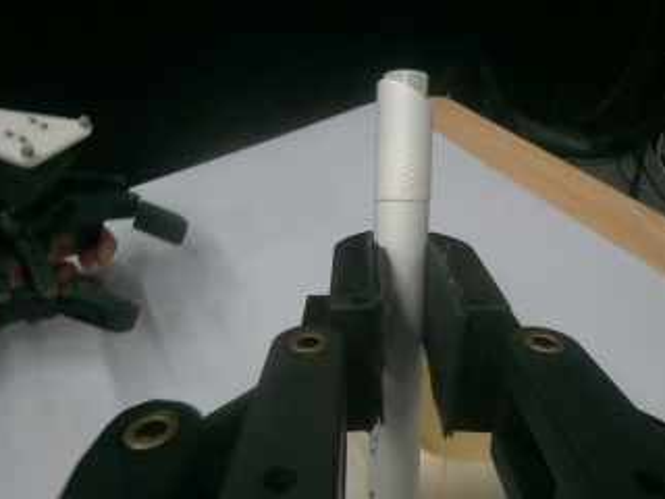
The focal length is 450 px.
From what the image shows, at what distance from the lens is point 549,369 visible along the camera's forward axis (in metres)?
0.062

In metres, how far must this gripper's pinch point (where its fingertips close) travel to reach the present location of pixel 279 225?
0.332

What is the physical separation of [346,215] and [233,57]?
1.059 feet

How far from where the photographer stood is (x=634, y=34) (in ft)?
4.135

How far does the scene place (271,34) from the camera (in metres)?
0.636

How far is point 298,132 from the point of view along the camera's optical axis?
56.0 cm

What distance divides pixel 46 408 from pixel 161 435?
12.67 inches

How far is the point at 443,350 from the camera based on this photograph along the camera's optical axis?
7.9 cm

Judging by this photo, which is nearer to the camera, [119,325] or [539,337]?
[539,337]

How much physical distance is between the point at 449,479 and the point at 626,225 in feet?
1.215

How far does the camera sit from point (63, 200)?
311 mm

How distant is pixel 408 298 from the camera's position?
0.092 meters

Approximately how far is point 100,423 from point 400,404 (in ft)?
0.928

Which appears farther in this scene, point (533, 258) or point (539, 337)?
point (533, 258)

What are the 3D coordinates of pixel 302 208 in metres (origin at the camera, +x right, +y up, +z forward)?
(-0.029, 0.040, 0.452)

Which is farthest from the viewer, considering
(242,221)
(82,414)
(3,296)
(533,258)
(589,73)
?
(589,73)

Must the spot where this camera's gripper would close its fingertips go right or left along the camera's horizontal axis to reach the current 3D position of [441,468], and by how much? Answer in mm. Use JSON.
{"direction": "right", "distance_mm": 28}

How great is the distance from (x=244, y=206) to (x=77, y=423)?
235 mm

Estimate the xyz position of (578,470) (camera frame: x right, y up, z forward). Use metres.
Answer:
(0.026, -0.024, 0.047)

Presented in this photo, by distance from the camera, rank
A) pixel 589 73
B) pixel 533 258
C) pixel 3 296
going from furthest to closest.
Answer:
1. pixel 589 73
2. pixel 533 258
3. pixel 3 296

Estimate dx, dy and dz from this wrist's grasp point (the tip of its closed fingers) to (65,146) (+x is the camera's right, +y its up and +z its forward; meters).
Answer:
(-0.173, 0.068, 0.164)

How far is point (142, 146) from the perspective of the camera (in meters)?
0.590

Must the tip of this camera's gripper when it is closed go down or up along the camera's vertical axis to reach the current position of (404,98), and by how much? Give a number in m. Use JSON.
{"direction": "up", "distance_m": 0.035}

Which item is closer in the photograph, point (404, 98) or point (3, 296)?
point (404, 98)

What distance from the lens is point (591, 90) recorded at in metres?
1.418

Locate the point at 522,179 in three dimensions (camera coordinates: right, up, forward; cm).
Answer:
(21.1, 7.7, 49.0)

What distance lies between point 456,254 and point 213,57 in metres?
0.600
